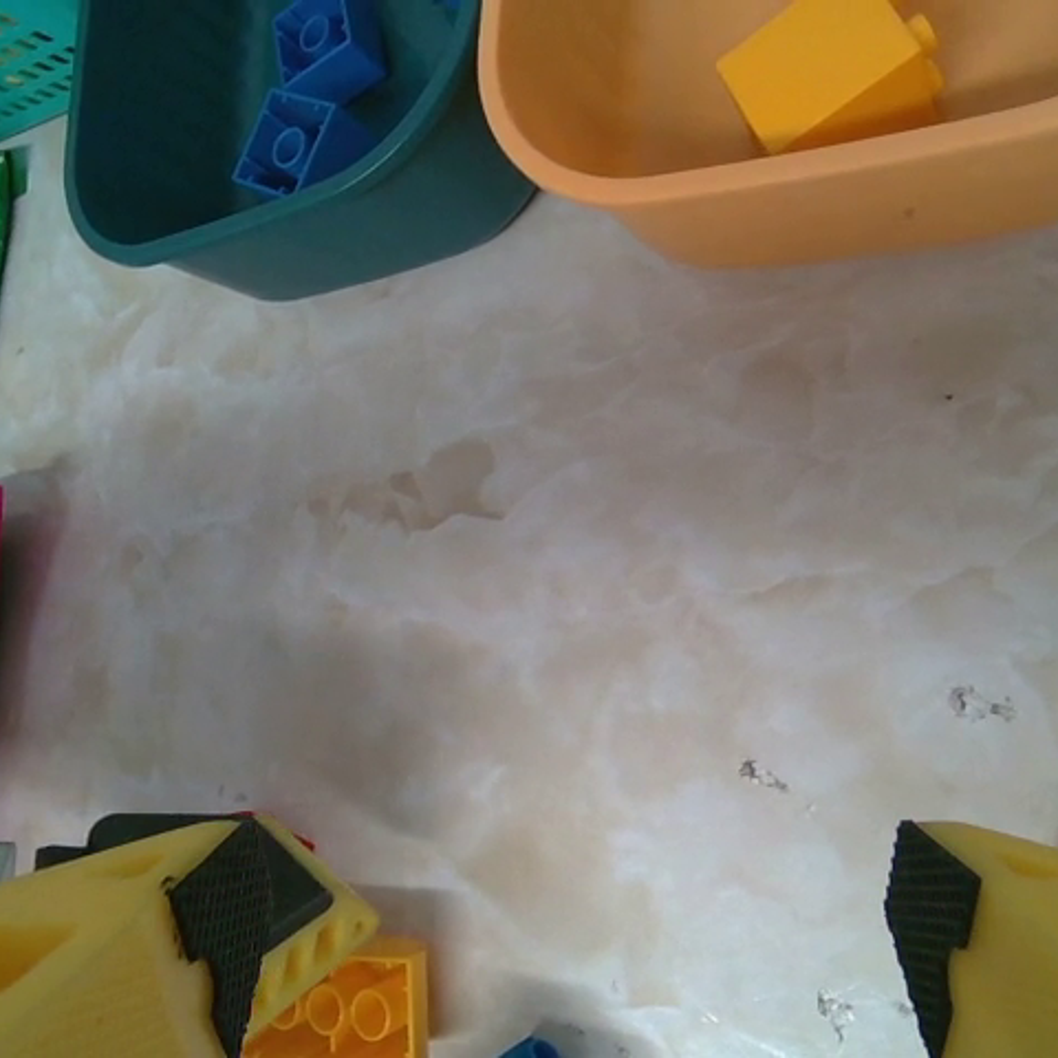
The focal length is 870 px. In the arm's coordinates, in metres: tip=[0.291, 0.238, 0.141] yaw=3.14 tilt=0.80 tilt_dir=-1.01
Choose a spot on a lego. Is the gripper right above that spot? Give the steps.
Lego: pixel (836, 71)
Spot straight below the gripper: (839, 780)
Gap right in the picture ≈ 0.018 m
Gap up in the picture ≈ 0.160 m
Picture right, in the arm's axes = (cos(yaw), sin(yaw)) = (cos(3.14), sin(3.14)) = (-1.000, 0.002)
Picture up, in the arm's axes = (-sin(yaw), cos(yaw)) = (-0.002, -1.000)
Move = gap right × picture right + gap up × picture up = 0.018 × (-1.000, 0.002) + 0.160 × (-0.002, -1.000) = (-0.018, -0.160) m
Goal = tip + move = (0.291, 0.238) + (-0.018, -0.160) = (0.273, 0.078) m
Length of the move = √((-0.018)² + (-0.160)²) = 0.161 m
Lined up (within 0.02 m)? 0.161 ≥ 0.02, so no
